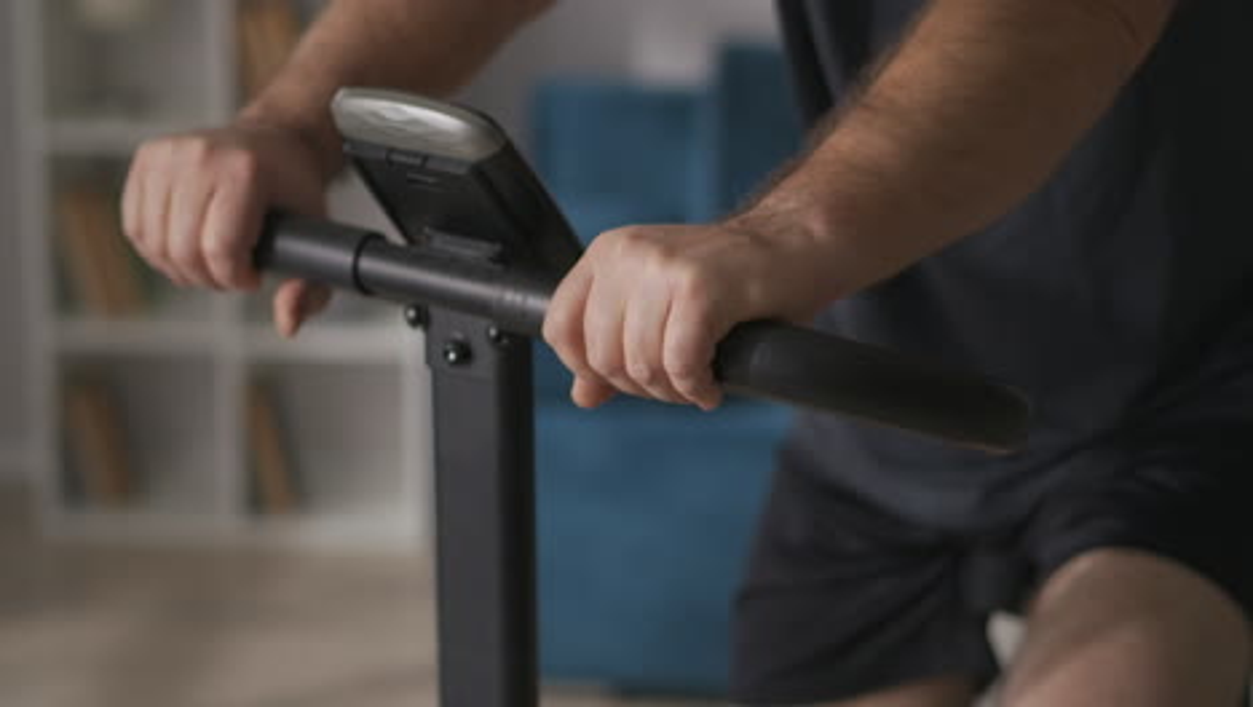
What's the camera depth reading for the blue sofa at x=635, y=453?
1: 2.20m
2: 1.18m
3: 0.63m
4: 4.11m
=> 4
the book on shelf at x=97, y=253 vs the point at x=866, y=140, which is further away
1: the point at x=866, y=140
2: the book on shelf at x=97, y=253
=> 2
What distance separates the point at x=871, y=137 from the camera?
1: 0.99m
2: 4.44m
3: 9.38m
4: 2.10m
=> 4
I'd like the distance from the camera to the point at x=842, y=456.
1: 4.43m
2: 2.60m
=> 2
